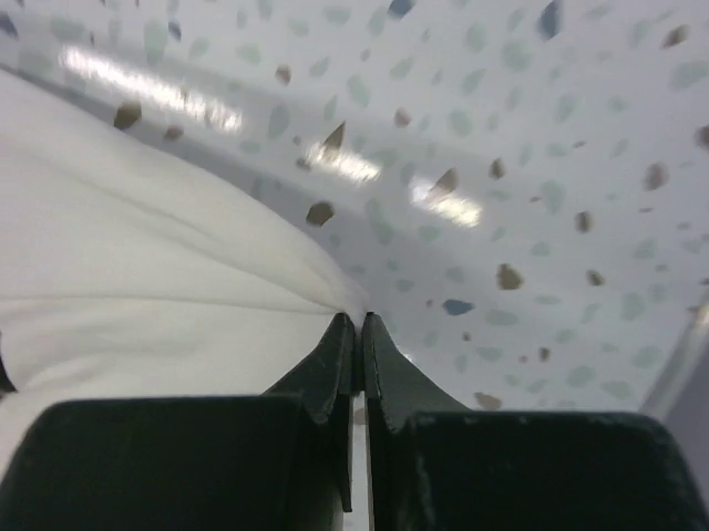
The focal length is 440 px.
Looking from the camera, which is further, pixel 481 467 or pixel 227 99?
pixel 227 99

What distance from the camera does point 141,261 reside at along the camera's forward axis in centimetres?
14.7

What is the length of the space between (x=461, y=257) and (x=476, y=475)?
27.3cm

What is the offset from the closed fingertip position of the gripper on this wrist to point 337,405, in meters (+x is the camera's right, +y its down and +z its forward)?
(-0.003, 0.006, -0.073)

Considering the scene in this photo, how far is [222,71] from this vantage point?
0.283 metres

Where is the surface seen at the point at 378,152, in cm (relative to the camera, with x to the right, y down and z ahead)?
(1.0, -7.9, 28.7)

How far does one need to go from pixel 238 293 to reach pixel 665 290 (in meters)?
0.289

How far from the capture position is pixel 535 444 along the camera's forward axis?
32 millimetres

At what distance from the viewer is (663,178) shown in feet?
0.927

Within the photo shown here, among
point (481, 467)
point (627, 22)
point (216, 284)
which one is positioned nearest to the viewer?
point (481, 467)

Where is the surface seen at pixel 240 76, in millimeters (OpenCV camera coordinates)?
(-80, -128, 283)

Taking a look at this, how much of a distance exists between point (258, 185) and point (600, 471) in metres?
0.287

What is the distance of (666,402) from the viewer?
307mm

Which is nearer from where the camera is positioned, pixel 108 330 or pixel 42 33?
pixel 108 330

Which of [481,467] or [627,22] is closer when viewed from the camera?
[481,467]

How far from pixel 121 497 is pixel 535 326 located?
1.001ft

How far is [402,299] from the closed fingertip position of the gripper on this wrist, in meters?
0.156

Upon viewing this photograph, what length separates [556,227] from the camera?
0.953ft

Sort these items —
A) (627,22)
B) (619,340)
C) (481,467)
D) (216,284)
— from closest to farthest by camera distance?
(481,467), (216,284), (627,22), (619,340)

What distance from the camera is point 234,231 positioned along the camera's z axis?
13.9 centimetres

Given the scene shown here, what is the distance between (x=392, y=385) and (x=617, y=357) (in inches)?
11.04

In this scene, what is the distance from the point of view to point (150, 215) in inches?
5.71

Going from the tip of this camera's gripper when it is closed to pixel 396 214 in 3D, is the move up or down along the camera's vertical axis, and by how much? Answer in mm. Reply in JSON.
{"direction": "up", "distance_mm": 57}

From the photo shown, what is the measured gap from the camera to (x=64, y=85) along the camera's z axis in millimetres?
288

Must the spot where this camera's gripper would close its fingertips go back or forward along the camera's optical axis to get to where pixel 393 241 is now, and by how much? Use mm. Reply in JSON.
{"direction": "forward", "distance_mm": 147}

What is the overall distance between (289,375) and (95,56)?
30.0 centimetres

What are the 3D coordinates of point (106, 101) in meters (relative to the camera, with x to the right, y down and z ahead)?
(-0.172, -0.115, 0.289)
